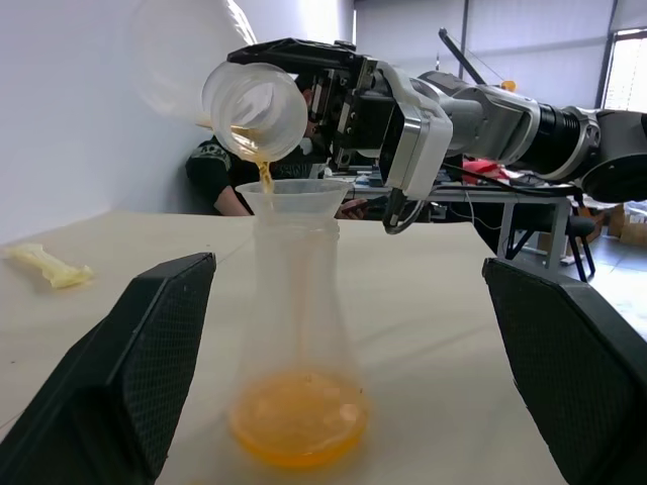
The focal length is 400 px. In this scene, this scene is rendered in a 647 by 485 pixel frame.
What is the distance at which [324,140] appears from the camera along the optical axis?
25.5 cm

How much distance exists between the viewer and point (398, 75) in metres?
0.237

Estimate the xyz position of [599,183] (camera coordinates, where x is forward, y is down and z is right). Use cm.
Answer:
(32.1, -4.8, 23.0)

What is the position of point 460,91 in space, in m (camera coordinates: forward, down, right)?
(0.310, -0.119, 0.109)

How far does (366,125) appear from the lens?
0.231 meters

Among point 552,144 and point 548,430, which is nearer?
point 548,430

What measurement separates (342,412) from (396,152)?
0.545ft

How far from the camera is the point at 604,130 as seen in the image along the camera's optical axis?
12.54 inches

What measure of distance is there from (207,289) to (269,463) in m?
0.163

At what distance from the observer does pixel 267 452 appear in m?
0.216

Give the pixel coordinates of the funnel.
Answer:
(290, 197)

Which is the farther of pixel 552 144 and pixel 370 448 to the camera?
pixel 552 144

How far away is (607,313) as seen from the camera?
6.6 cm

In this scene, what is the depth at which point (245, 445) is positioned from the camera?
22.4 centimetres

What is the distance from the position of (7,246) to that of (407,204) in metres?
0.684

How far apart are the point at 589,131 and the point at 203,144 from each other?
39.12 inches

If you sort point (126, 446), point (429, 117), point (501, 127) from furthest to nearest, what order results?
point (501, 127)
point (429, 117)
point (126, 446)

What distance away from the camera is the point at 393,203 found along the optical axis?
253 millimetres
